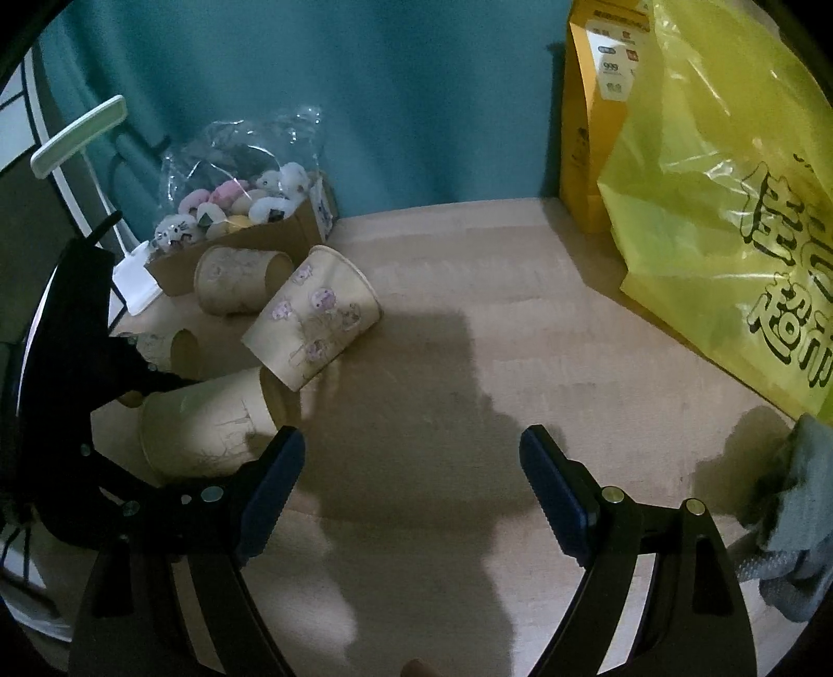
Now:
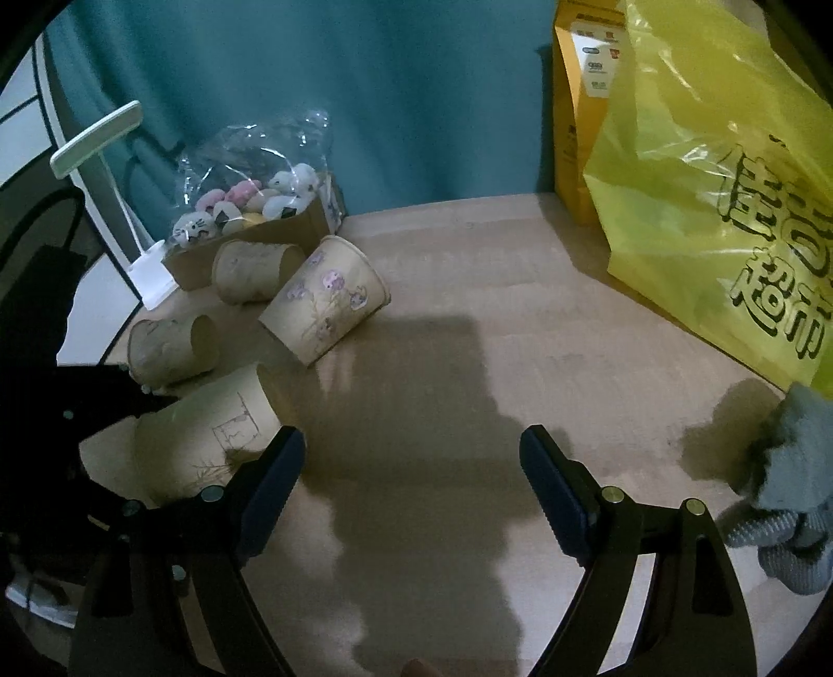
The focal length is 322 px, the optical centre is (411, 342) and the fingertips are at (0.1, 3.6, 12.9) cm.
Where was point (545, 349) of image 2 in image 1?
[552, 375]
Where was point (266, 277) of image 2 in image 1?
[251, 289]
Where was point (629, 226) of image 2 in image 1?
[645, 243]
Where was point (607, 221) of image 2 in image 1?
[622, 236]
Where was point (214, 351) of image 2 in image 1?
[198, 366]
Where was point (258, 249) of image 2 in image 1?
[243, 257]
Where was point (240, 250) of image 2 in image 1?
[223, 258]
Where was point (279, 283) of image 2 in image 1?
[266, 295]
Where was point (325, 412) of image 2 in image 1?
[317, 436]
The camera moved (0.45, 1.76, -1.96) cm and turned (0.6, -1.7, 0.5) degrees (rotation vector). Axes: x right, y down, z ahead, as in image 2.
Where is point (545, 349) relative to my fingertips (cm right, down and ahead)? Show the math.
In image 1: (552, 375)
Lens distortion: too large to triangulate
Depth ~ 20.3 cm
Right of the camera ~ 9.0 cm
Down from the camera ~ 0.5 cm
Offset = (right, down, depth) - fingertips = (9.0, 0.5, 20.3) - (0.1, 3.6, 12.9) = (8.9, -3.1, 7.4) cm
Between the fingers? no
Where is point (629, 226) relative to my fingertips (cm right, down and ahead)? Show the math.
In image 1: (645, 243)
Lens distortion: too large to triangulate
Depth ~ 18.4 cm
Right of the camera ~ 15.9 cm
Down from the camera ~ -8.4 cm
Offset = (right, down, depth) - fingertips = (15.9, -8.4, 18.4) - (0.1, 3.6, 12.9) = (15.8, -12.0, 5.5) cm
Between the fingers? no
